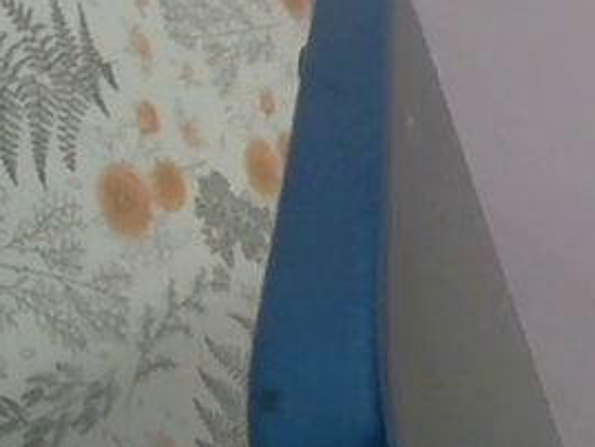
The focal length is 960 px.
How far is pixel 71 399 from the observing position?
1.531ft

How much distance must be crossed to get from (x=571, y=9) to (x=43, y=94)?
0.436 m

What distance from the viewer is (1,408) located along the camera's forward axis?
432 millimetres

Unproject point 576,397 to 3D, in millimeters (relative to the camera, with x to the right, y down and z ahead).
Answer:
(243, 152, 816)

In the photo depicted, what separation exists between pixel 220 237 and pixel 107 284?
108 millimetres

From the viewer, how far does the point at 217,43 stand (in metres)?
0.637

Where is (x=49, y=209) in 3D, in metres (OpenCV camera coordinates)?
(-0.113, -0.008, 0.479)

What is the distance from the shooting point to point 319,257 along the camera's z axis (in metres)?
0.064

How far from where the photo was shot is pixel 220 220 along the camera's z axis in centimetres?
59.9

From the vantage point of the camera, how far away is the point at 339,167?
0.072 m

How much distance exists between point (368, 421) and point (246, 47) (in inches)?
24.89

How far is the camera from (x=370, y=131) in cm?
7.4

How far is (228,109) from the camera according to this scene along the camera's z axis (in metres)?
0.636

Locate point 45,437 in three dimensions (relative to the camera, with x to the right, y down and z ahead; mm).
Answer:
(-106, 92, 449)

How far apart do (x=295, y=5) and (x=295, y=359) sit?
0.713 meters

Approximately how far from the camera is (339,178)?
0.231 ft
